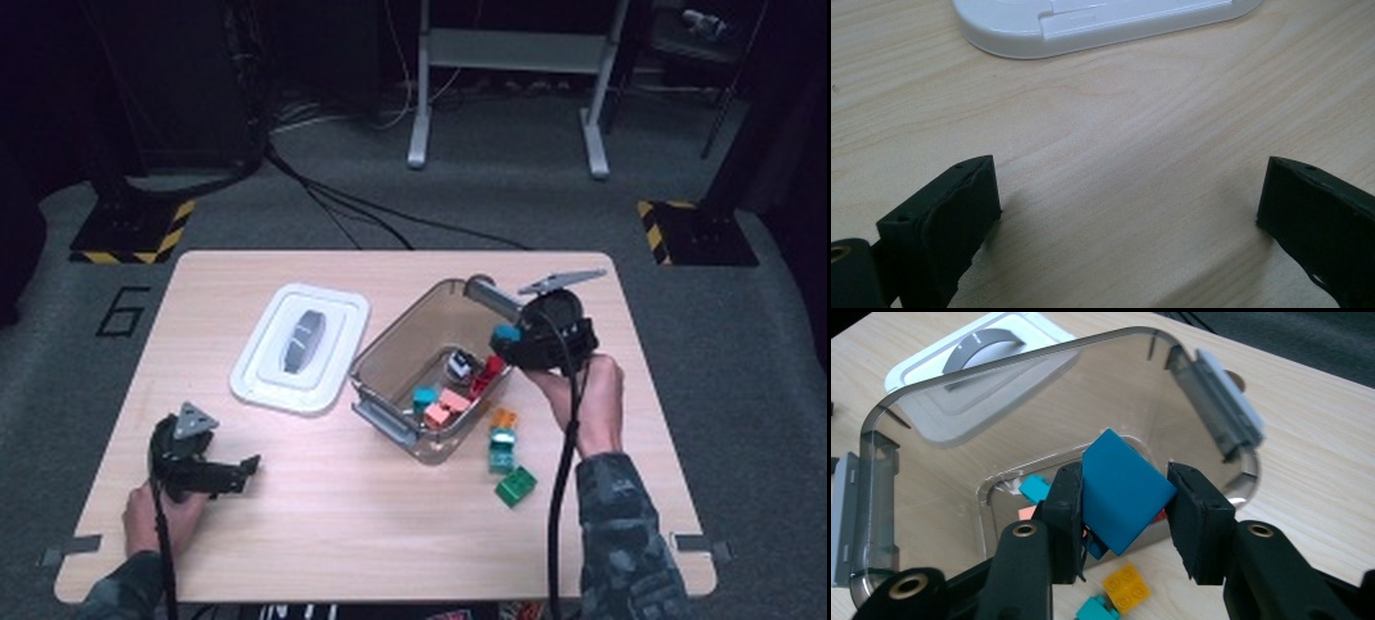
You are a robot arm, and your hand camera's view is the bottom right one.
How far back from the lens is the blue brick at x=1122, y=490?
[1] 0.169 m
[2] 0.091 m
[3] 0.049 m
[4] 0.027 m
[2] 0.091 m
how far away is the yellow-orange brick at x=1127, y=586 from the camera in this shot
[1] 0.239 m
[2] 0.444 m
[1] 0.239 m
From where this photo was taken, how far away is the point at x=1257, y=438?
[1] 0.182 m
[2] 0.333 m
[1] 0.182 m
